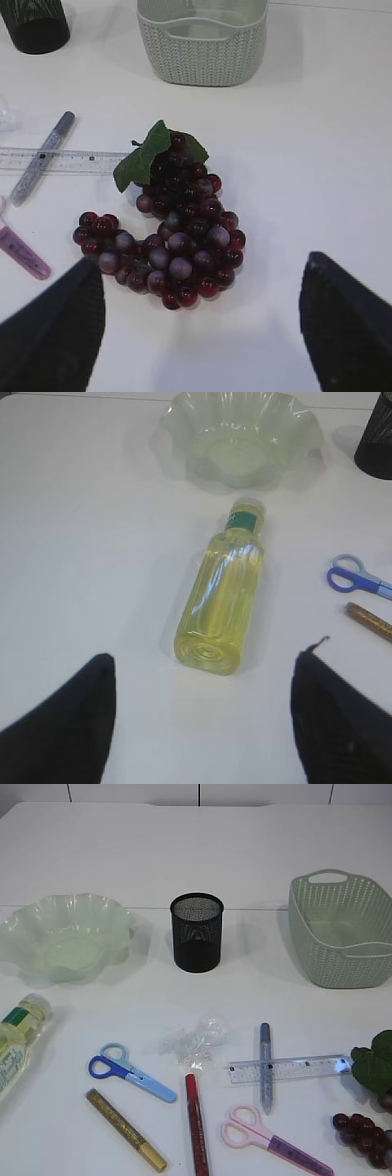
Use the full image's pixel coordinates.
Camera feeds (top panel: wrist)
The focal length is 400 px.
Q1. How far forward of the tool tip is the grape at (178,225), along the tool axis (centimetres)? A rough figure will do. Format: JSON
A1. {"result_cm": 20}

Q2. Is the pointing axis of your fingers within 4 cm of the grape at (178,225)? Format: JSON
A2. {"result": false}

